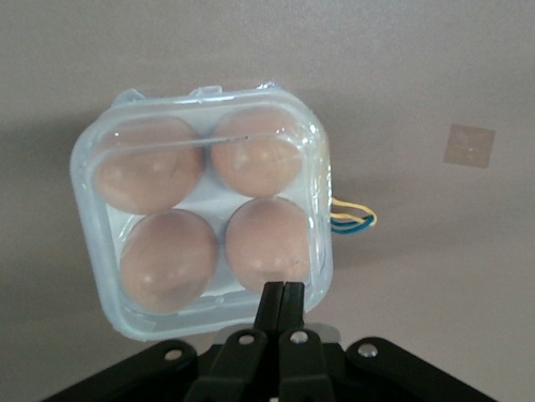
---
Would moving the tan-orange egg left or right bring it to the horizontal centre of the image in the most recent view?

Right.

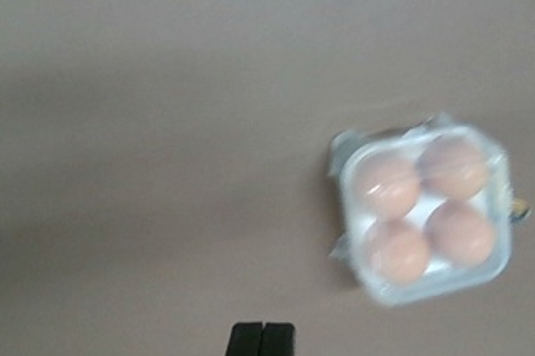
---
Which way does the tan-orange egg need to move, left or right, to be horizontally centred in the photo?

Left.

